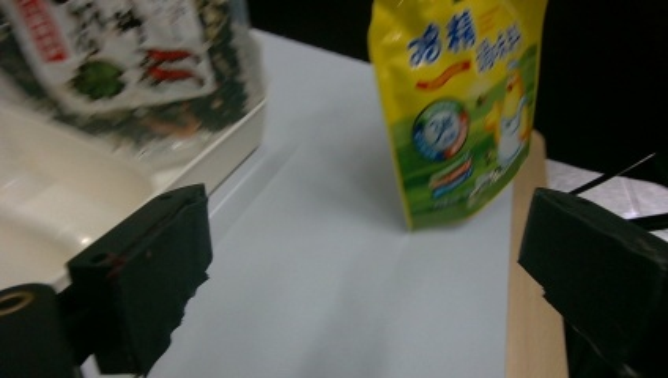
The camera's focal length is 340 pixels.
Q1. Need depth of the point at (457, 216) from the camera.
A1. 26.7 cm

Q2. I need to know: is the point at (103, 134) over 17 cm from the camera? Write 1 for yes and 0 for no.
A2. 1

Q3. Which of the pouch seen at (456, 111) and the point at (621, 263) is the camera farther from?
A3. The pouch seen at (456, 111)

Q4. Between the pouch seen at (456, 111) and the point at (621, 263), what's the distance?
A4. 17.4 cm

